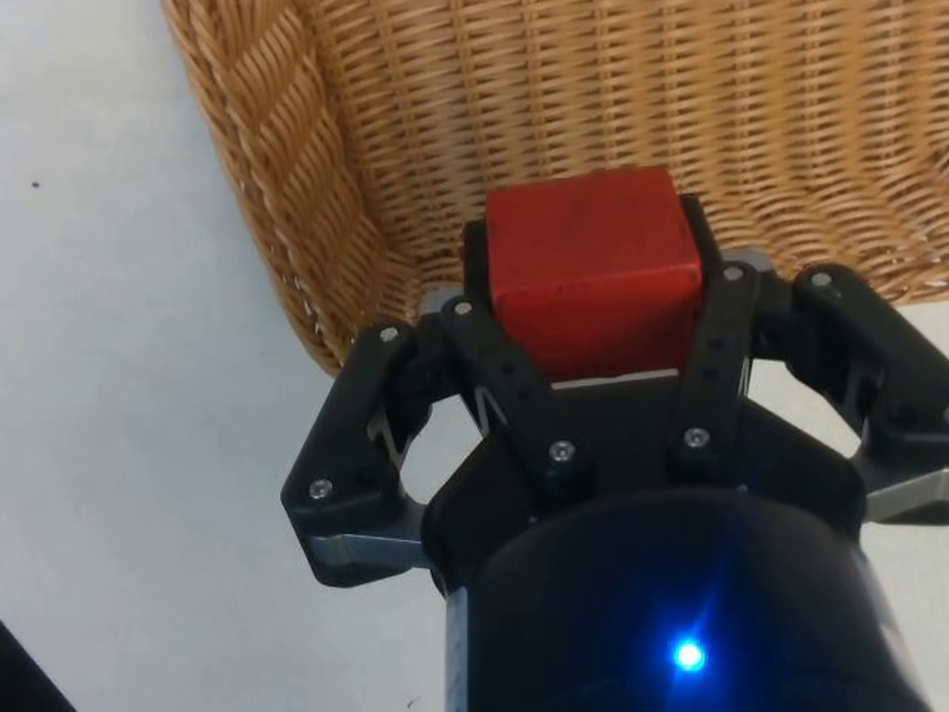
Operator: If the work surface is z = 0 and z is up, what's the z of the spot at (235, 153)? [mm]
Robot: 68 mm
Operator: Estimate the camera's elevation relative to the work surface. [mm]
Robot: 352 mm
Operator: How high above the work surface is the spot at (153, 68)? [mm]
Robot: 0 mm
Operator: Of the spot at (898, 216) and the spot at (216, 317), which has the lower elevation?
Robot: The spot at (216, 317)
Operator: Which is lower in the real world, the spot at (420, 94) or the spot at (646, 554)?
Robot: The spot at (420, 94)
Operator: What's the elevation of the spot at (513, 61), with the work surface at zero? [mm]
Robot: 16 mm
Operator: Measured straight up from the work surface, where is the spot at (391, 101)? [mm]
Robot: 16 mm
